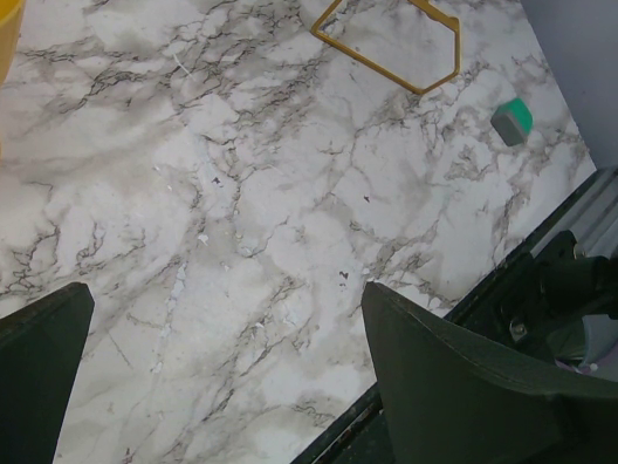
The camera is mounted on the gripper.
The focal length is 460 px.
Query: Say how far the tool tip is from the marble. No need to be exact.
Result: 21 centimetres
